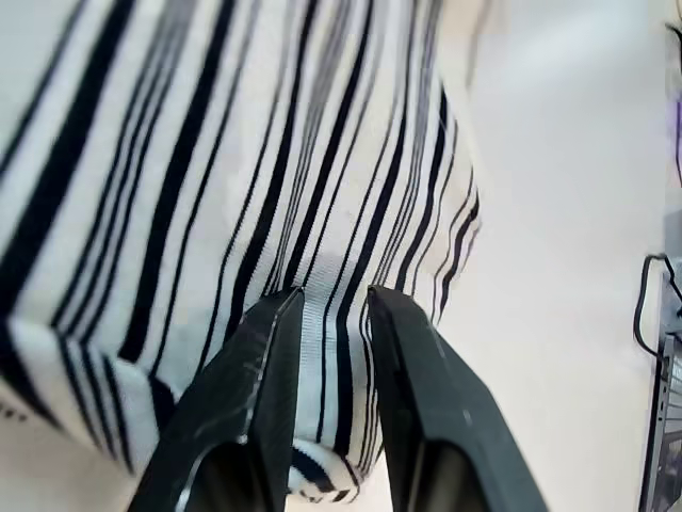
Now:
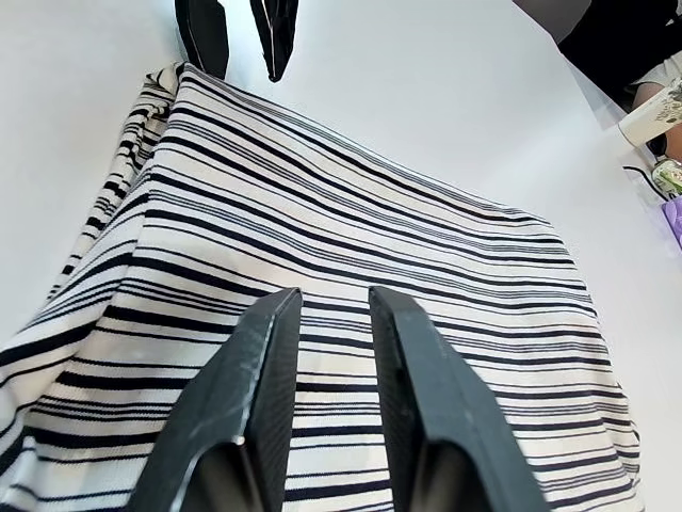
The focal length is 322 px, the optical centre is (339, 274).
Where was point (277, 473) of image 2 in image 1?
on the gripper
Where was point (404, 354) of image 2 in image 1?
on the gripper
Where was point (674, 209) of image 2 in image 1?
out of view
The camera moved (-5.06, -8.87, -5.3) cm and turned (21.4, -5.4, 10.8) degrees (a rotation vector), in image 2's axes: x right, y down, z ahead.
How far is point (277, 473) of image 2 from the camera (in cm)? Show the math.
Same point in image 1: it moves with the camera, so can't triangulate
Depth by eye ≈ 6.7 cm
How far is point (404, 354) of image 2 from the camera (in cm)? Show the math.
Same point in image 1: it moves with the camera, so can't triangulate
Depth by eye ≈ 6.5 cm
